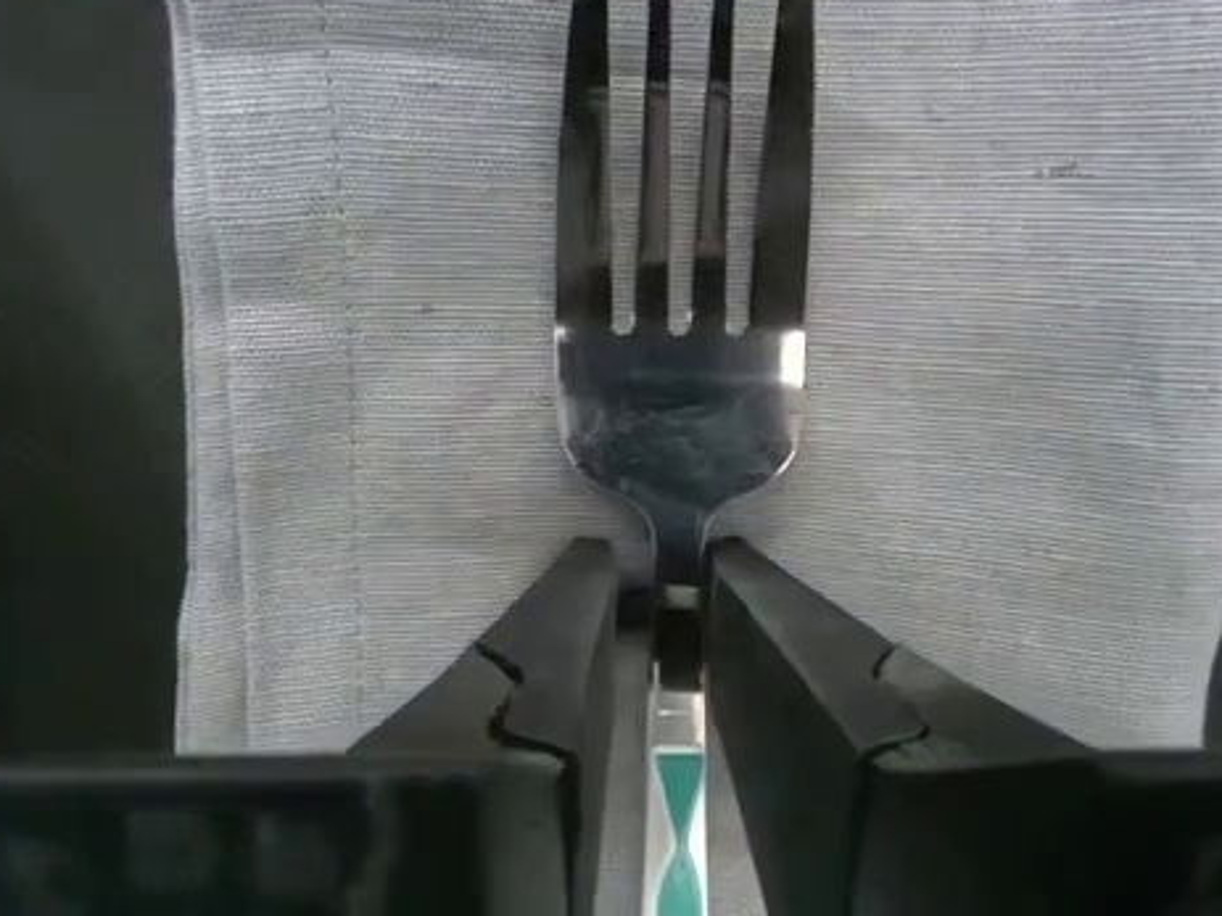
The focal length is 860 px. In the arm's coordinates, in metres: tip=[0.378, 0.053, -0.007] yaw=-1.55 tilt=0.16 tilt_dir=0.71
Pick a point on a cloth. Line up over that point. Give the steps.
Cloth: pixel (1022, 362)
Spot straight below the gripper: (676, 588)
Error right in the image ≈ 0.042 m
Error up in the image ≈ 0.028 m
Image right, in the arm's axes = (cos(yaw), sin(yaw)) = (cos(-1.55), sin(-1.55)) = (0.021, -1.000)
Image up, in the arm's axes = (-sin(yaw), cos(yaw)) = (1.000, 0.021)
Move = error right × image right + error up × image up = 0.042 × (0.021, -1.000) + 0.028 × (1.000, 0.021) = (0.029, -0.041) m
Goal = tip + move = (0.378, 0.053) + (0.029, -0.041) = (0.407, 0.012) m
Length of the move = √(0.029² + (-0.041)²) = 0.050 m
Lined up to begin with (within 0.02 m)? 0.050 ≥ 0.02, so no
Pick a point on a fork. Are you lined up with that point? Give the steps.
Fork: pixel (676, 402)
Spot straight below the gripper: (676, 588)
Error right in the image ≈ -0.001 m
Error up in the image ≈ 0.024 m
Image right, in the arm's axes = (cos(yaw), sin(yaw)) = (cos(-1.55), sin(-1.55)) = (0.021, -1.000)
Image up, in the arm's axes = (-sin(yaw), cos(yaw)) = (1.000, 0.021)
Move = error right × image right + error up × image up = -0.001 × (0.021, -1.000) + 0.024 × (1.000, 0.021) = (0.024, 0.002) m
Goal = tip + move = (0.378, 0.053) + (0.024, 0.002) = (0.402, 0.055) m
Length of the move = √(0.024² + 0.002²) = 0.024 m
Lined up (within 0.02 m)? 0.024 ≥ 0.02, so no
